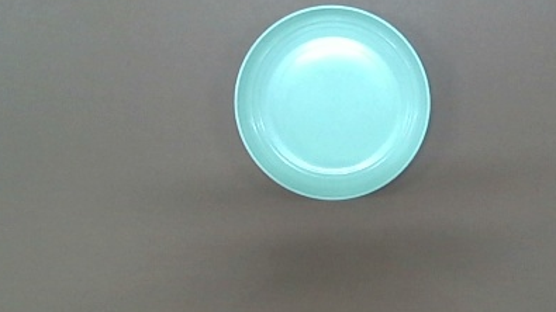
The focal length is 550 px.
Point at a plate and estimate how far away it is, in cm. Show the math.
Pixel: (332, 100)
Edges: (235, 102), (430, 102)
Span in pixels = 430 - 235 = 195 px
Physical span ≈ 19.7 cm
Depth = focal length · physical span / span in pixels = 550 · 19.7 / 195 = 55.6 cm
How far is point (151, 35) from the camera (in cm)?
57.4
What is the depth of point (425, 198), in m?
0.587
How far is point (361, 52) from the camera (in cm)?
56.6
